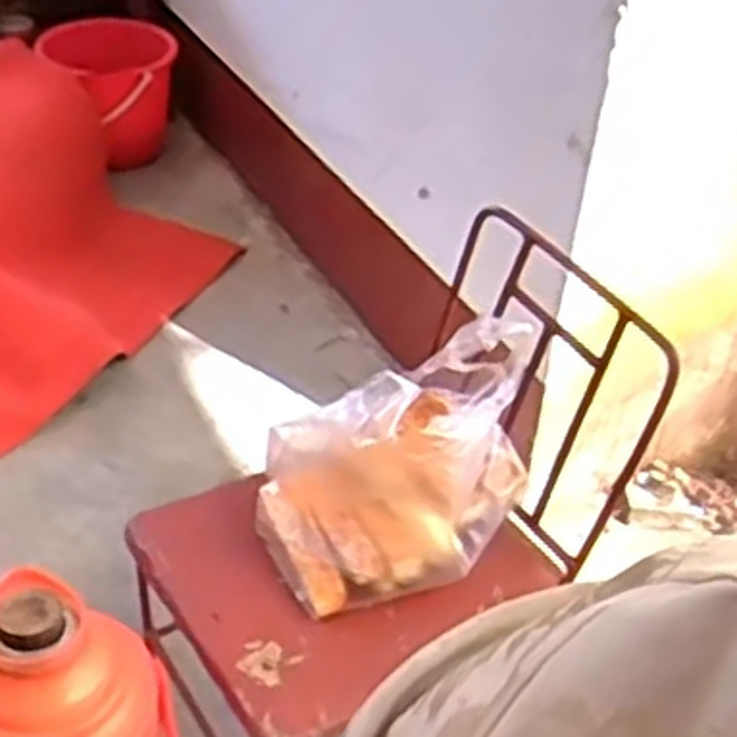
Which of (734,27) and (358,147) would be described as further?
(358,147)

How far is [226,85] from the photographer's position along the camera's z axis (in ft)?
6.355

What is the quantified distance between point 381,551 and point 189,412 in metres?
0.654

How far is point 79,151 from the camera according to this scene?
1809 mm

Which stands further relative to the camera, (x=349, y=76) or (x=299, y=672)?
(x=349, y=76)

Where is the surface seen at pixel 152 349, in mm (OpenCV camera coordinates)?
(-292, -26, 1555)

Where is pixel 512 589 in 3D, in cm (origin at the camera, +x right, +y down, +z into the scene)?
(11.9, 18.2, 93.6)

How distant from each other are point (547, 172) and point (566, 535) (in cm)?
50.5

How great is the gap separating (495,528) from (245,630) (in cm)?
21.9

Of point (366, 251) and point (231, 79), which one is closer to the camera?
point (366, 251)

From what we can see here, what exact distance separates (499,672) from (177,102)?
1.921 m

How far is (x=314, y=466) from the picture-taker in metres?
0.927

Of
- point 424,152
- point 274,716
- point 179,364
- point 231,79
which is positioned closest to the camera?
point 274,716

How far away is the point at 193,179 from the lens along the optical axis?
197.3 centimetres

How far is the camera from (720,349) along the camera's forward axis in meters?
1.467

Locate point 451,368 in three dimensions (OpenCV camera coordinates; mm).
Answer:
(72, 0, 1006)

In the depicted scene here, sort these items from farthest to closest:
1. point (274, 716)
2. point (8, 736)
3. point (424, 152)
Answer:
1. point (424, 152)
2. point (274, 716)
3. point (8, 736)

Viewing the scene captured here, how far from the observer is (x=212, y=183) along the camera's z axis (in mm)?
1950

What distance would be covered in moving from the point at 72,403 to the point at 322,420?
27.36 inches

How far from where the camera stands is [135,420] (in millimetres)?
1478

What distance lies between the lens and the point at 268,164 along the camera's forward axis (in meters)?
1.827

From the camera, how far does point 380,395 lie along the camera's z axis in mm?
876

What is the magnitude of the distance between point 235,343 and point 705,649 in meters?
1.472
